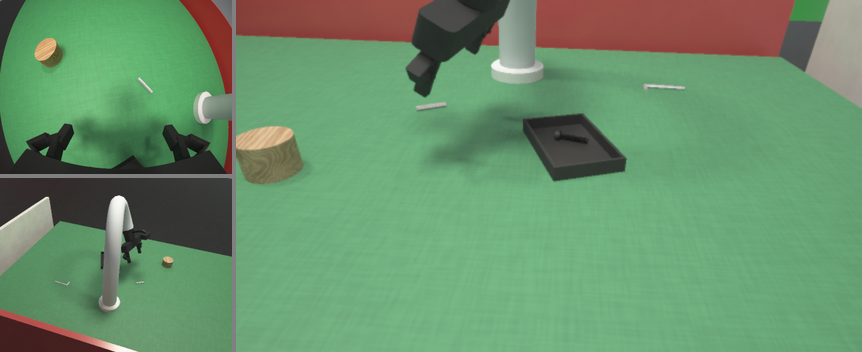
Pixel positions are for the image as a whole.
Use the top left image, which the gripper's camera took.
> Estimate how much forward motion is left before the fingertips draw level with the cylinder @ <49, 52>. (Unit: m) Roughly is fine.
That'd be 0.08m.
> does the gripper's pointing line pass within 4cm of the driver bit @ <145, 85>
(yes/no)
no
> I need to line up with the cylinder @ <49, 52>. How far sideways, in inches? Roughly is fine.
I'd say 5in to the left.
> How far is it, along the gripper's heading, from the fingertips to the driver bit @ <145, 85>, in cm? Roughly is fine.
Approximately 11cm.
